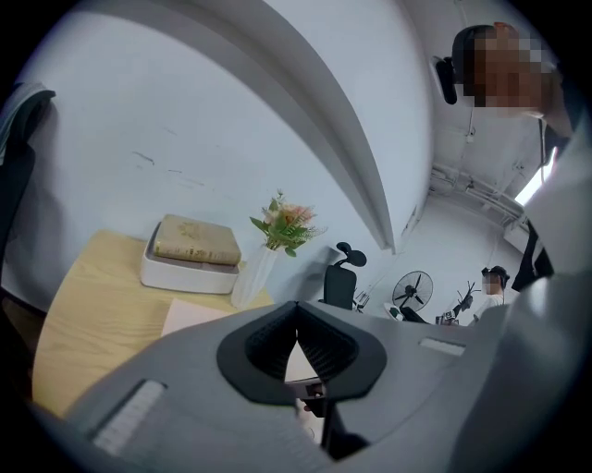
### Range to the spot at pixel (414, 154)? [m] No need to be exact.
About 0.97 metres.

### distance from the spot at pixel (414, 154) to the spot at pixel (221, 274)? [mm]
About 1706 millimetres.

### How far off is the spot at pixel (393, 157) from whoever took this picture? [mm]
About 716 millimetres.

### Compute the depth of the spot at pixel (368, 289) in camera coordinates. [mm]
About 2710 millimetres.

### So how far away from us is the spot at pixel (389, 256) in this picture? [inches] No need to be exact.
About 105 inches.

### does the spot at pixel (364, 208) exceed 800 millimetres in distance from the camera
Yes.

